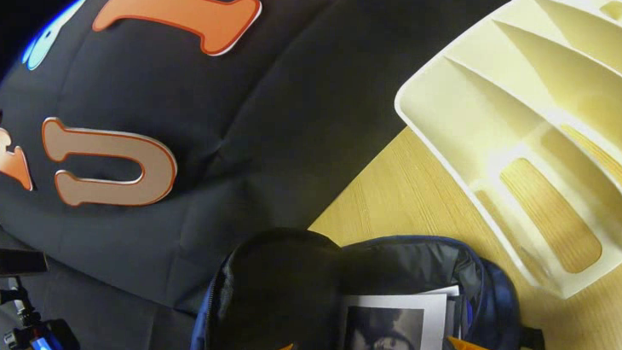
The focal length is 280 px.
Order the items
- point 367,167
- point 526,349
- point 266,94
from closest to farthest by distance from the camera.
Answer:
point 526,349 < point 266,94 < point 367,167

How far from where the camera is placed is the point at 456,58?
232 millimetres

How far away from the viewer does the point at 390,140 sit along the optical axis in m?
0.513

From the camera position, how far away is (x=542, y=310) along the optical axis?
6.89 inches

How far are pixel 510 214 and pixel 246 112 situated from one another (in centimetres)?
39.7

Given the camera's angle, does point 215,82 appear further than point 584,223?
Yes

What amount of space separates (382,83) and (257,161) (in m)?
0.256

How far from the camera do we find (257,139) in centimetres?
43.6

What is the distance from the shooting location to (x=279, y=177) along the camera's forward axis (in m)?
0.493

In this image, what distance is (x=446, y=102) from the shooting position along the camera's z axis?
261 millimetres

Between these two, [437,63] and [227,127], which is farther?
[227,127]

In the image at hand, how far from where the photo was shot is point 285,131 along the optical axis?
44.2cm

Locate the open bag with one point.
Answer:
(485,293)

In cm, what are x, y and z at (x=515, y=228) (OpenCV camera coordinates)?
(23.3, 5.8, 24.5)

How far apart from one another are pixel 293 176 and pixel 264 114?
14.4 cm

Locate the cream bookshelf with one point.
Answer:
(578, 131)

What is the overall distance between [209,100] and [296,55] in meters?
0.146

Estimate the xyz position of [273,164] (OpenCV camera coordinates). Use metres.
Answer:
(-0.065, -0.022, 0.471)

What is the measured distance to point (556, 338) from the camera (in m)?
0.142
